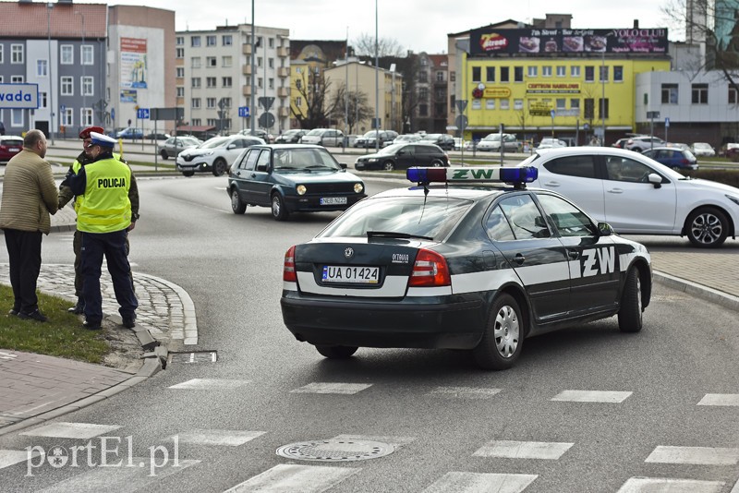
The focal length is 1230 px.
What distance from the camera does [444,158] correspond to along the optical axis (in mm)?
55031

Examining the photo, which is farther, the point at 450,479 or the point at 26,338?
the point at 26,338

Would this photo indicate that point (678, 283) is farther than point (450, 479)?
Yes

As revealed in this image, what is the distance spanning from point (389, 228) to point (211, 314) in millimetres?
3941

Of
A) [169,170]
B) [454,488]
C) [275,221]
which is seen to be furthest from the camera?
[169,170]

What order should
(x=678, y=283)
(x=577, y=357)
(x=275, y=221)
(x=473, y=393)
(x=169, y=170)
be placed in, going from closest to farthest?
(x=473, y=393), (x=577, y=357), (x=678, y=283), (x=275, y=221), (x=169, y=170)

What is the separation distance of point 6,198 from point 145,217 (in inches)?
649

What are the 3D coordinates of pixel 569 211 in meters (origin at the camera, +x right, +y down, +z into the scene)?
(1.74, -0.30, 10.71)

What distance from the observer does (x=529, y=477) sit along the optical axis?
19.7 ft

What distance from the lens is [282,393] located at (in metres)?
8.50

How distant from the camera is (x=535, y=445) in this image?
22.1 feet

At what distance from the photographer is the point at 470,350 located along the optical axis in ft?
30.6

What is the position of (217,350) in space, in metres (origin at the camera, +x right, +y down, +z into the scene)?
(-1.30, 0.89, 10.55)

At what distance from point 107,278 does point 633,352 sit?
7.50m

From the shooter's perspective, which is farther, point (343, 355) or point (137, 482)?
point (343, 355)

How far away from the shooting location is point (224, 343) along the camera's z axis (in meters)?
10.9

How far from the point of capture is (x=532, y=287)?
962cm

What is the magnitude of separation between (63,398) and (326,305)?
199 cm

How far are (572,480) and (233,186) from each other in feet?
74.5

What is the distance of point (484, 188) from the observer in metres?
10.2

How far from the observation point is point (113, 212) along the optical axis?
10.8 m

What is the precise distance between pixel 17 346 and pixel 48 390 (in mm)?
1555

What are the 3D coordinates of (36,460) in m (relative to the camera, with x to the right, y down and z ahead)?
(-1.76, 1.13, 6.51)
